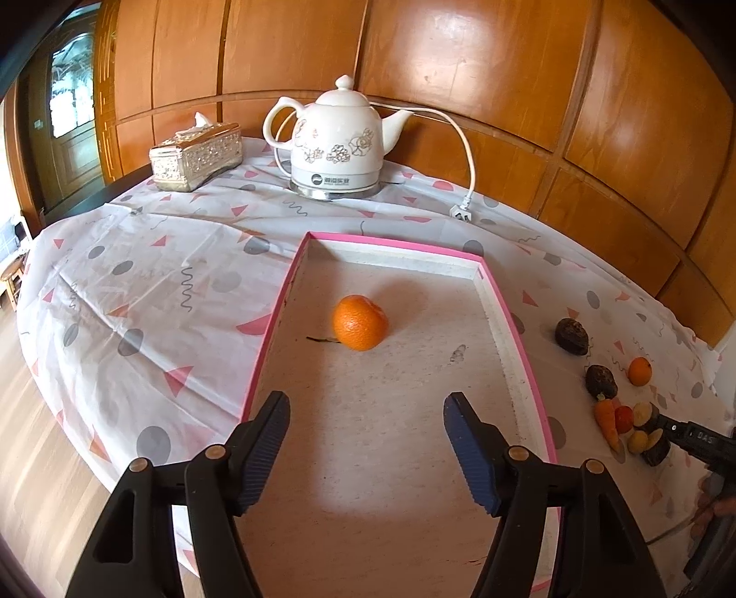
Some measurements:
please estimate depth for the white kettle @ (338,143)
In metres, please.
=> Approximately 0.329 metres.
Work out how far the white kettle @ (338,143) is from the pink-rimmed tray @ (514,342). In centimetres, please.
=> Approximately 32.6 centimetres.
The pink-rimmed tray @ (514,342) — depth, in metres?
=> Approximately 0.201 metres.
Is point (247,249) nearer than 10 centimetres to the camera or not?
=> No.
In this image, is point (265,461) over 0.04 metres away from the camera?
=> Yes.
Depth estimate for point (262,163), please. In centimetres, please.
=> Approximately 47.1 centimetres.
